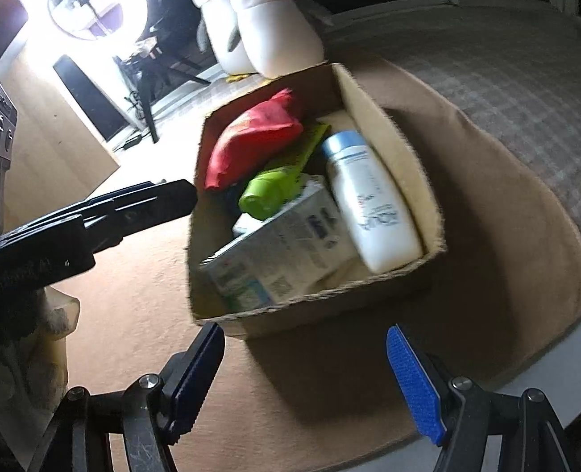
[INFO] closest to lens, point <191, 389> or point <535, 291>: Point <191, 389>.
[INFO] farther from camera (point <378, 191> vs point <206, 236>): Point <206, 236>.
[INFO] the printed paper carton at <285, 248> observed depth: 20 cm.
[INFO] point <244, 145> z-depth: 23 cm.
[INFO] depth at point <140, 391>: 6 cm.
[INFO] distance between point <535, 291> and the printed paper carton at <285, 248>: 20 cm.
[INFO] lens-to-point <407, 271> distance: 13 cm.
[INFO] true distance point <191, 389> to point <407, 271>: 11 cm.
